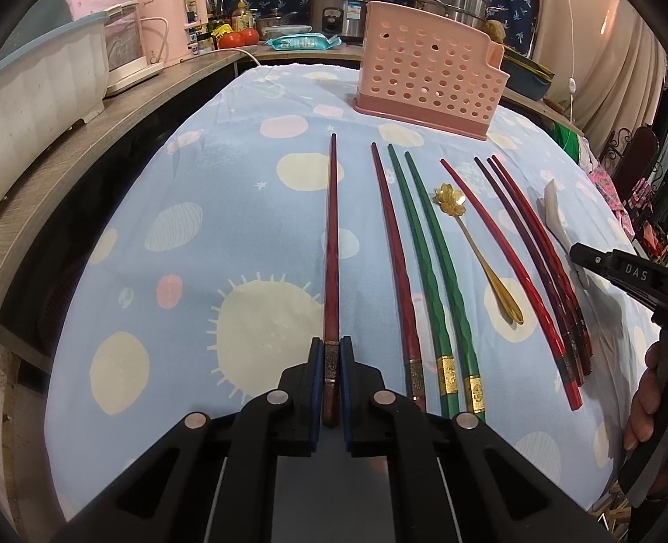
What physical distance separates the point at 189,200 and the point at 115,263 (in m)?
0.074

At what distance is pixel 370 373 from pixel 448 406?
0.054m

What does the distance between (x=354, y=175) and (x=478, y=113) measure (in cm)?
22.2

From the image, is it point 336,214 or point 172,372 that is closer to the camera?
point 172,372

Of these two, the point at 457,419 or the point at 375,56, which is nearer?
the point at 457,419

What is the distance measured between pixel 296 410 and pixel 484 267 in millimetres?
151

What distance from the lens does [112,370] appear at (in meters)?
0.103

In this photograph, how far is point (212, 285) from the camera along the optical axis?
0.138m

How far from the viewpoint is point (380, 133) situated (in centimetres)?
25.0

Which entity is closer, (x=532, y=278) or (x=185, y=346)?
(x=185, y=346)

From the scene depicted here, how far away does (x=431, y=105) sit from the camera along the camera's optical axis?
0.264 meters

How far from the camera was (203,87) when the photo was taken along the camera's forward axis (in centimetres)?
36.1

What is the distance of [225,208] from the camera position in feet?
0.569

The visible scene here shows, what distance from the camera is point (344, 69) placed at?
423 millimetres

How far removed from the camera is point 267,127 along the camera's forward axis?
0.244 meters

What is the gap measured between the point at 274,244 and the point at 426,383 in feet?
0.374

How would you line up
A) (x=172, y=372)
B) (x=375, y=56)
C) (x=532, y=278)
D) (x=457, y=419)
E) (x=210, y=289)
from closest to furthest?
(x=457, y=419) → (x=172, y=372) → (x=210, y=289) → (x=532, y=278) → (x=375, y=56)

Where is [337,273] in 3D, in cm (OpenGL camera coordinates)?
(0.2, -0.1, -14.9)

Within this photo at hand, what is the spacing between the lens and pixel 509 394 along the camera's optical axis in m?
0.113

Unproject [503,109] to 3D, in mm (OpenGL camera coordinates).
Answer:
(392, 376, -444)

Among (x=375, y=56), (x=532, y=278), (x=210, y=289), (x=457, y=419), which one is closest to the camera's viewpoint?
(x=457, y=419)

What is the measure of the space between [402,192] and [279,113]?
0.178 meters

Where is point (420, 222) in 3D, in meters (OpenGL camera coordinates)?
(0.061, 0.035, -0.181)
